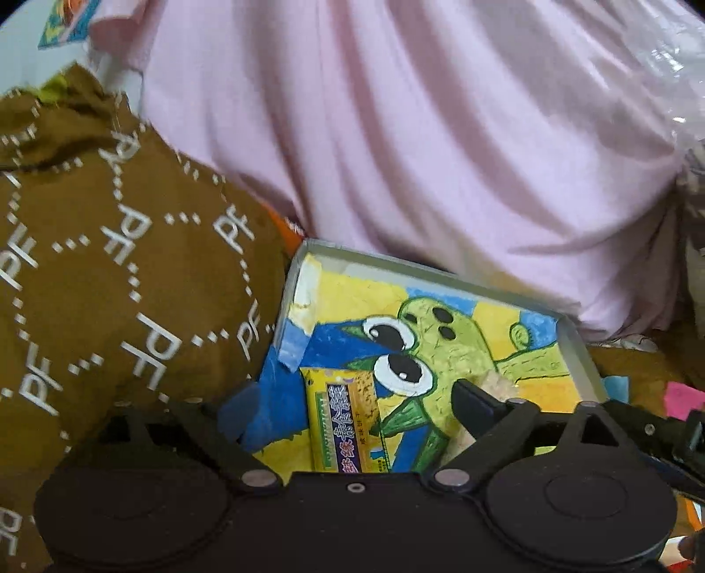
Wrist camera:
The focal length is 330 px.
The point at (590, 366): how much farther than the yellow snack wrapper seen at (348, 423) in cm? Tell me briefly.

10.1cm more distance.

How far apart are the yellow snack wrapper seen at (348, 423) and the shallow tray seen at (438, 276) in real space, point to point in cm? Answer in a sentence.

It comes to 19.3cm.

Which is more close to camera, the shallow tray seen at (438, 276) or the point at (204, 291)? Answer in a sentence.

The point at (204, 291) is in front.

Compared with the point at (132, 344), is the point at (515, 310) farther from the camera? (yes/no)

Yes

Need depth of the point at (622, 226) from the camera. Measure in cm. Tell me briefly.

Roughly 33.6cm.

